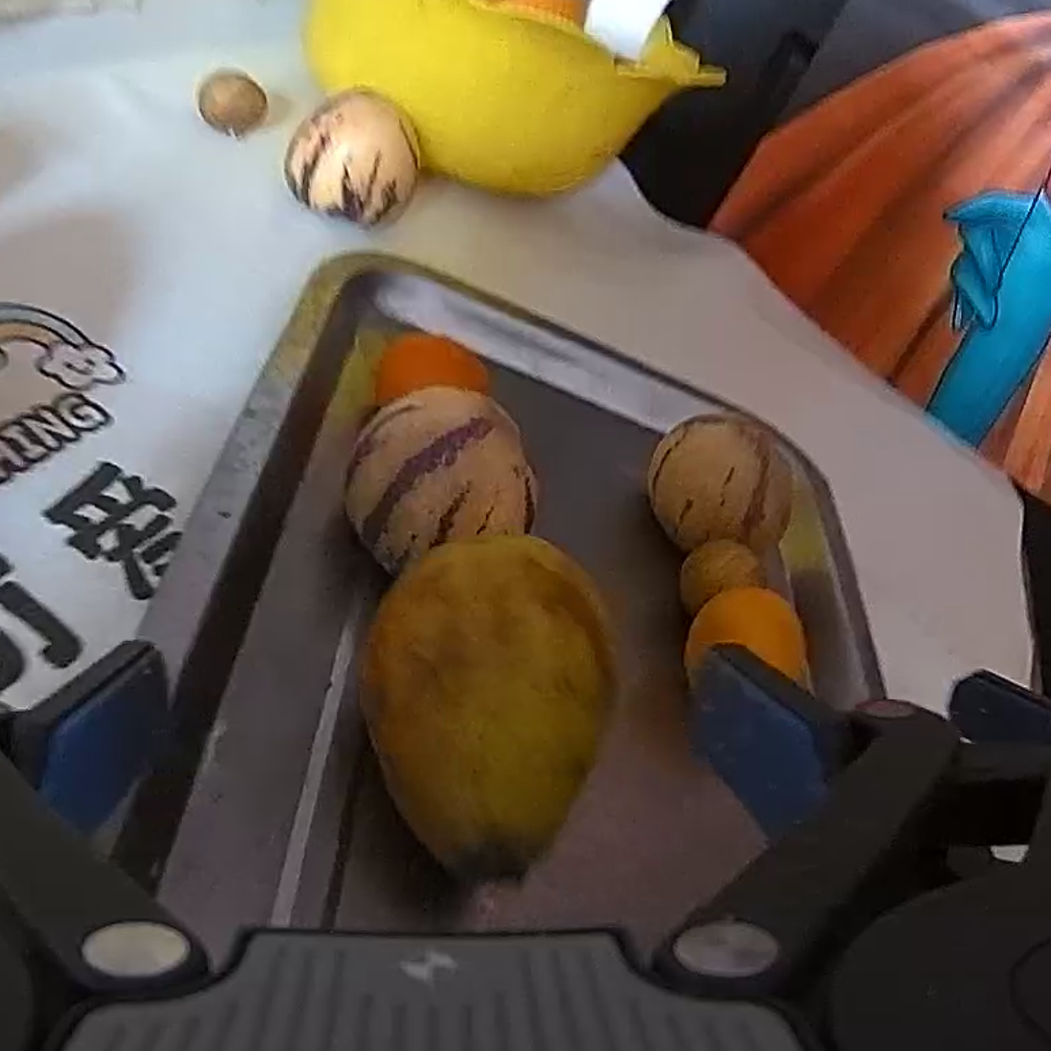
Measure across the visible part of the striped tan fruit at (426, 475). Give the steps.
Physical size ≈ 4.6 cm
Opposite edges: (344, 501), (522, 446)
Apparent size = √((522 - 344)² + (501 - 446)²) = 186 px
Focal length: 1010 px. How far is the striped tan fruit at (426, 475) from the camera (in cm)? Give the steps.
Depth = focal length × physical size / apparent size = 1010 × 4.6 / 186 = 25.0 cm
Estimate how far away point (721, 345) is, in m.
0.469
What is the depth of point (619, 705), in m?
0.255
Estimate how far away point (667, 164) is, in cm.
80.3
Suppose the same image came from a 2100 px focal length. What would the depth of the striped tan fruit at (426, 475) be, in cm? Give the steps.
Depth = focal length × physical size / apparent size = 2100 × 4.6 / 186 = 51.9 cm
